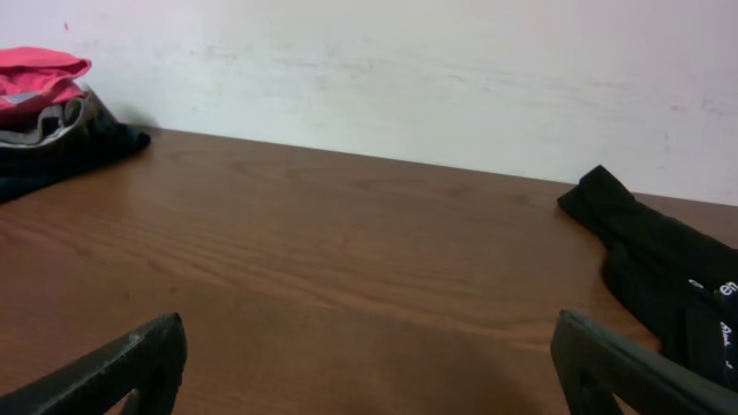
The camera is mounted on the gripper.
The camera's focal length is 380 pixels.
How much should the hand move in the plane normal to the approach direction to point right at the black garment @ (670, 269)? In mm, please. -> right: 319 millimeters / down: 152 millimeters
